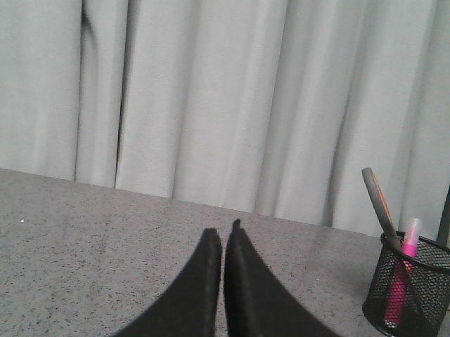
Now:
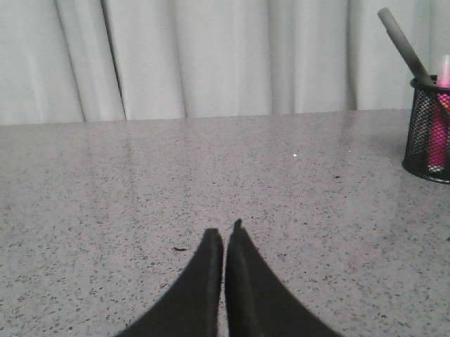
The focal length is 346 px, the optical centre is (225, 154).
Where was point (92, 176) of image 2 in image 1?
[69, 255]
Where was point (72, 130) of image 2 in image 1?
[60, 190]
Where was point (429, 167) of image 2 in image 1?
[386, 322]
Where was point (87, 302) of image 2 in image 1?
out of view
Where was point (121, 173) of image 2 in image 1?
[97, 258]
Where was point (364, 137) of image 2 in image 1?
[333, 264]
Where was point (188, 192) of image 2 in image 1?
hidden
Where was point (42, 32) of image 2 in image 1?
[60, 95]
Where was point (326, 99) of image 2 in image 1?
[306, 211]
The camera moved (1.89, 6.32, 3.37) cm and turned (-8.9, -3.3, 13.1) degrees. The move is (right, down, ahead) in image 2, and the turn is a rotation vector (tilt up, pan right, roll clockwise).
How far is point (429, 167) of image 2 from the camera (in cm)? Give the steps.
Match in image 1: (386, 322)
Lens distortion: small
With the camera's turn undone = (386, 322) rotated by (8.9, 3.3, -13.1) degrees = (429, 223)
Disparity in y = 223 - 167 = 56 px
Pixels from centre = 223 - 154 = 69 px
Depth = (focal length * move down - pixels from centre * move ahead) / disparity = (346 * 6.32 - 69 * 3.37) / 56 = (2186.72 - 232.53) / 56 = 1954.19 / 56 = 34.9 cm
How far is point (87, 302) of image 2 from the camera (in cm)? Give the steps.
Match in image 1: out of view, so can't triangulate
Depth ~ 22.3 cm
